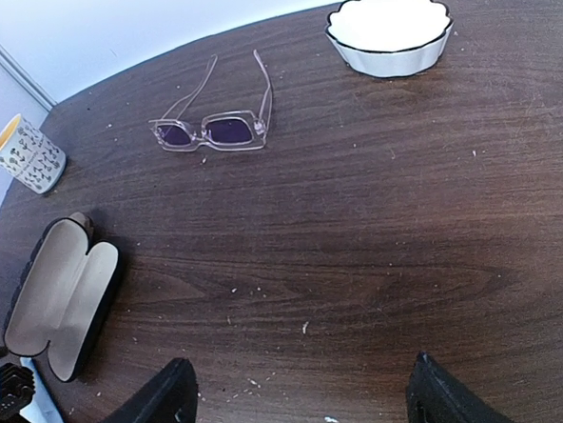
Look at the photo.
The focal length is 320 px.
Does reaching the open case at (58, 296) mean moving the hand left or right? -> Left.
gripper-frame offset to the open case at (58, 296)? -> 25.5 centimeters to the left, 11.2 centimeters down, 14.4 centimeters forward.
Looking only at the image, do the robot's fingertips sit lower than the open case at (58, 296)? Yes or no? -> Yes.
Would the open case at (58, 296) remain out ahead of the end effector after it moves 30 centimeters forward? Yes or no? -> no
